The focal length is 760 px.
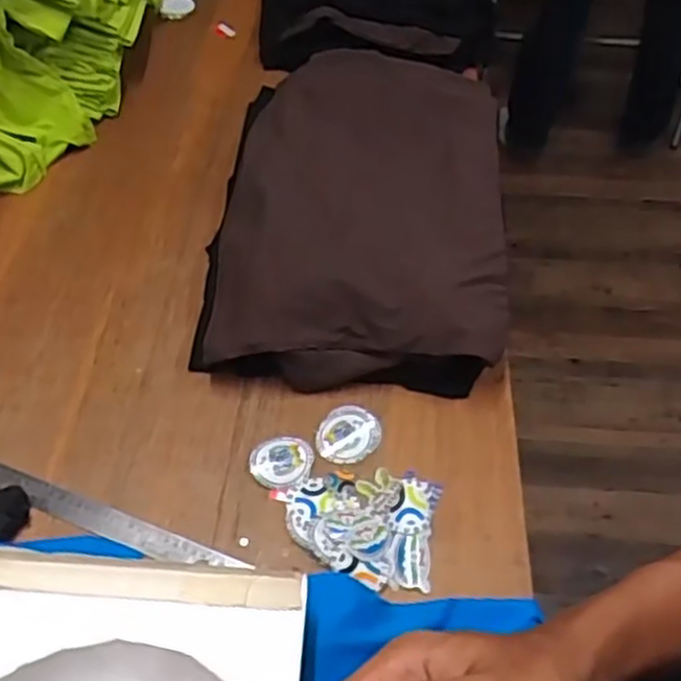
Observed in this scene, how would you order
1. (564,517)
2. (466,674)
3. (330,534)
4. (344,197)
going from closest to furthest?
(466,674) → (330,534) → (344,197) → (564,517)

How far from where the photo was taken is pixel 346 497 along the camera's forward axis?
772 mm

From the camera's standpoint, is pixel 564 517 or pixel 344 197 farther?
pixel 564 517

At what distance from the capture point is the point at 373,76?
3.544 feet

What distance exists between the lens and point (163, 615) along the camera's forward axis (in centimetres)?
54.6

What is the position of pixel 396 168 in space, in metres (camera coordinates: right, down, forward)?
(0.075, -0.227, 0.997)

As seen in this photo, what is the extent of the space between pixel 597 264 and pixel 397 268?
1.309 m

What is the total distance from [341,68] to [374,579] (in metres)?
0.721

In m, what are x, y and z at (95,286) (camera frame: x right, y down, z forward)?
(-0.296, -0.066, 0.930)

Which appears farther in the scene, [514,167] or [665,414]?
[514,167]

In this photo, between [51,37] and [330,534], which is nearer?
[330,534]

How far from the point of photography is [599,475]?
5.410 ft

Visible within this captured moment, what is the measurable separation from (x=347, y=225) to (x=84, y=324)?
0.331 m

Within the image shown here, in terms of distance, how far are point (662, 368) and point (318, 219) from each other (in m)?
1.245

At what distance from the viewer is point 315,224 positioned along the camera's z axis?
0.891m

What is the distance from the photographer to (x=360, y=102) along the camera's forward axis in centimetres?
109.0

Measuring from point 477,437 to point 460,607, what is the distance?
18.5 cm

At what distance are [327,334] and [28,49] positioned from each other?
62.2 cm

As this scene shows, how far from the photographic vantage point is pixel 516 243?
1991 millimetres

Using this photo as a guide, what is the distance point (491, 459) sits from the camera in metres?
0.807

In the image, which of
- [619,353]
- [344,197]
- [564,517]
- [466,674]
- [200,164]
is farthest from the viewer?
[619,353]

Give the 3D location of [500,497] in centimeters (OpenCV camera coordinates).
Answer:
(16.5, 16.0, 78.3)

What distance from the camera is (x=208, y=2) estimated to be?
1.295 metres
